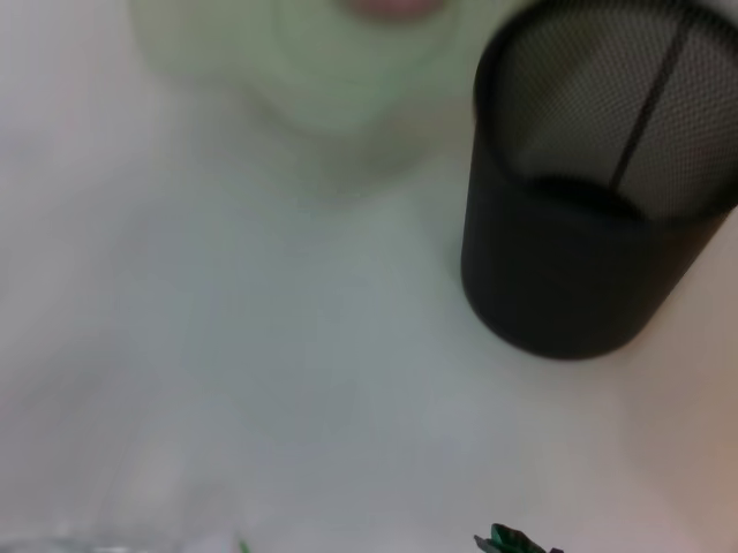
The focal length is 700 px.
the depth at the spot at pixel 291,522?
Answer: Approximately 0.260 m
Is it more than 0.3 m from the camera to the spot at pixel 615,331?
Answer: No
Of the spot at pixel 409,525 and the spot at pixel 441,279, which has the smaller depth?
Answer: The spot at pixel 409,525
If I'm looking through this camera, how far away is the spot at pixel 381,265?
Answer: Approximately 0.301 m
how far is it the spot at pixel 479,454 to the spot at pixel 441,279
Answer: Approximately 0.074 m
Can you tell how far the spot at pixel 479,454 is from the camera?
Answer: Approximately 0.266 m
